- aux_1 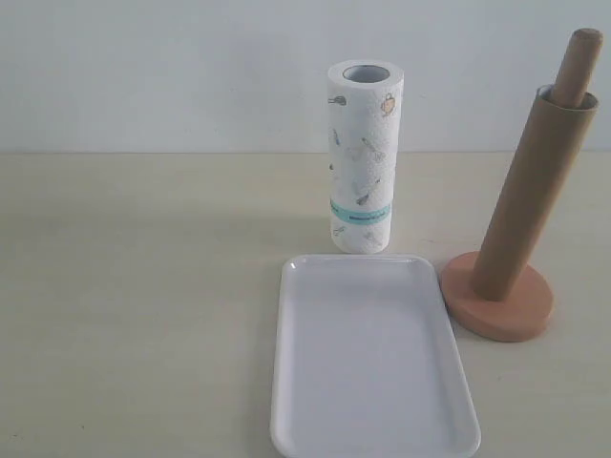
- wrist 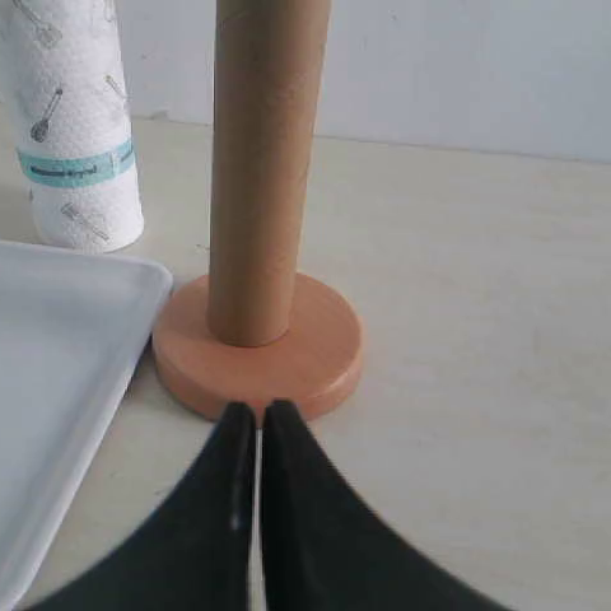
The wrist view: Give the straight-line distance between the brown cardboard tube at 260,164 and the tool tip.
19.9 cm

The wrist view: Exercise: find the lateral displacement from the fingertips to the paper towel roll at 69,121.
Left by 12.2 cm

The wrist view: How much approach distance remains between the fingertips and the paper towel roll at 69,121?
31.7 cm

